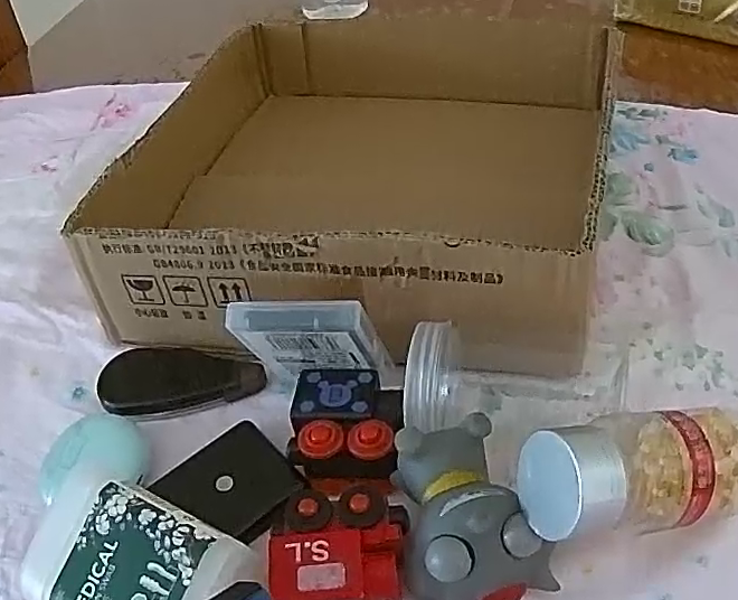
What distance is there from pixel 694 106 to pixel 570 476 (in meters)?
0.39

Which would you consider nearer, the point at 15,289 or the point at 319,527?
the point at 319,527

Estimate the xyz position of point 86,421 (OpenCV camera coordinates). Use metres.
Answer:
(-0.135, 0.053, 0.375)

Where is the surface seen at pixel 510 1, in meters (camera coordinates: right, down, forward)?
(0.117, -0.272, 0.716)

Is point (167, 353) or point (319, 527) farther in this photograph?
point (167, 353)

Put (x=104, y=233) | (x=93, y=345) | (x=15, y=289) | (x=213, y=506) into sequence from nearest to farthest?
(x=213, y=506) < (x=104, y=233) < (x=93, y=345) < (x=15, y=289)

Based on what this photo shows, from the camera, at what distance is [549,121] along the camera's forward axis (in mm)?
531

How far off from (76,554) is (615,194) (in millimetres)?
358

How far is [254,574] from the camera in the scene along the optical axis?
0.980 ft

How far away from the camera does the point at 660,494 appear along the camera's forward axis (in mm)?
271

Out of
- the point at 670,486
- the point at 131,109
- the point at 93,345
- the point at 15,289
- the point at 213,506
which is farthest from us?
the point at 131,109

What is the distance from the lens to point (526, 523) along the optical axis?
28.8 cm

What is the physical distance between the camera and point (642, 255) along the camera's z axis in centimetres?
43.9

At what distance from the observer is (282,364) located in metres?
0.37

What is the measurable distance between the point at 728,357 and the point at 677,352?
26mm

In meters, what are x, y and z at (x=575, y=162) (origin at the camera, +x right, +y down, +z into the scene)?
(0.122, -0.084, 0.489)

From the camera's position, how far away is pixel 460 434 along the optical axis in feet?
1.04

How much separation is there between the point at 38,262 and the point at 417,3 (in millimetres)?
413

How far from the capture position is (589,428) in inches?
10.98

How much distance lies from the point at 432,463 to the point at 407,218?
0.19 metres

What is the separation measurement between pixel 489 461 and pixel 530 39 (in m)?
0.30

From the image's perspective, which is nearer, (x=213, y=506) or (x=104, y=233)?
(x=213, y=506)

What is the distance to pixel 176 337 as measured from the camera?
0.42 meters
